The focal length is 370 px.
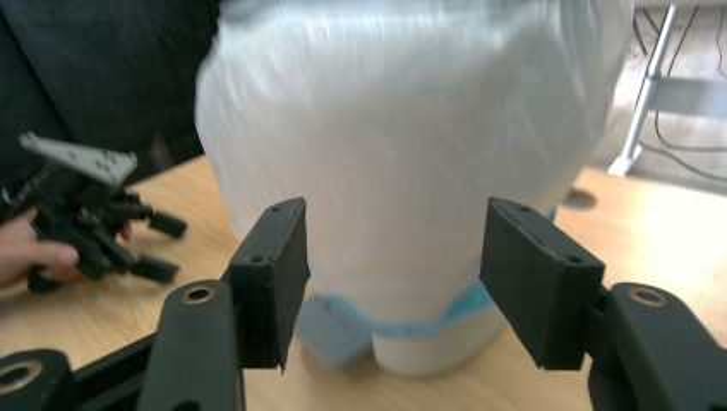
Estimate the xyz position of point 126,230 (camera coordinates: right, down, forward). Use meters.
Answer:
(-0.265, 0.028, 0.414)

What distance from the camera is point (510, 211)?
0.302ft

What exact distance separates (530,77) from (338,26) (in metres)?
0.08

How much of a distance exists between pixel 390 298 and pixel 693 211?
1.299 feet

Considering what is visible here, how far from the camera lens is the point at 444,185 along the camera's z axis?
153 millimetres

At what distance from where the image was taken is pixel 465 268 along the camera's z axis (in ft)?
0.64

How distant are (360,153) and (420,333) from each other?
0.434ft

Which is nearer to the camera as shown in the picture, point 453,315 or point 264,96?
point 264,96

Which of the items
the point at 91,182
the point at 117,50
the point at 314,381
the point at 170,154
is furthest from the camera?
the point at 170,154

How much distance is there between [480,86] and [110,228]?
1.361 feet

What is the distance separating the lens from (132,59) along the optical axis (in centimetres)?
115.5

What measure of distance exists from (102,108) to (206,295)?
1360 mm

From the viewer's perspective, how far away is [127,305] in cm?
36.5

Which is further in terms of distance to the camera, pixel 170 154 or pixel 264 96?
pixel 170 154

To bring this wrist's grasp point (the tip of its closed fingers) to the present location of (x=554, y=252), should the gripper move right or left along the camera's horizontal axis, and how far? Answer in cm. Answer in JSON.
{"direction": "right", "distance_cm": 2.9}

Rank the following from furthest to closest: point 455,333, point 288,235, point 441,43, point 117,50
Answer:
point 117,50, point 455,333, point 441,43, point 288,235

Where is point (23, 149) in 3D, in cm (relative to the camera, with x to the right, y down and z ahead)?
(-94.8, -15.4, 103.3)

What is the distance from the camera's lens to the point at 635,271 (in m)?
0.34

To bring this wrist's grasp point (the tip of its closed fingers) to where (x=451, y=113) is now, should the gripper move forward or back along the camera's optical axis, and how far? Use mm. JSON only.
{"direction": "forward", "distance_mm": 22}

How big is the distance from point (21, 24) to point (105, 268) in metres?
1.05

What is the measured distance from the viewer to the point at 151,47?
1.18 meters

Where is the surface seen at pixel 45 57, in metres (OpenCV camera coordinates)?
(-0.868, -0.405, 1.014)

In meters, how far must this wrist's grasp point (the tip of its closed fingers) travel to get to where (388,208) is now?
0.04

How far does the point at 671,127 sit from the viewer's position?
193.7 centimetres

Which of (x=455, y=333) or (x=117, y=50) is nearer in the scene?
(x=455, y=333)

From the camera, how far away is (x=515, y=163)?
0.513ft

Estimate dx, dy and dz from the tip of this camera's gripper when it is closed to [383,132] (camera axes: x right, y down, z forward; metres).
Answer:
(-0.001, -0.033, 0.023)
